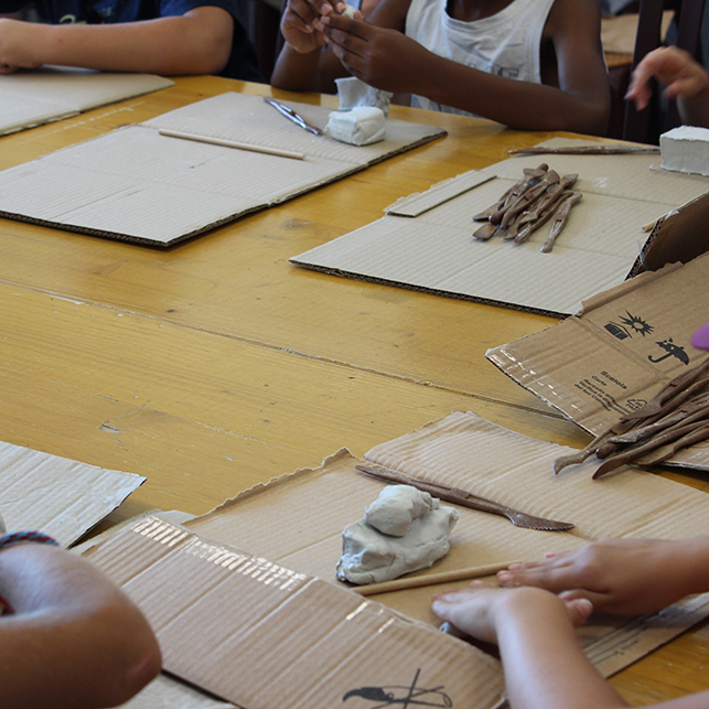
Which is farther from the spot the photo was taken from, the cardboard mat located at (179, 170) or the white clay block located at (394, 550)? the cardboard mat
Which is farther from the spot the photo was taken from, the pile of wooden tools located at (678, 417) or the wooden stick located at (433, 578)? the pile of wooden tools
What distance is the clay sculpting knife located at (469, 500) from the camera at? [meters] 1.240 m
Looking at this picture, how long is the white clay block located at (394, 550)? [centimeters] 9.5 cm
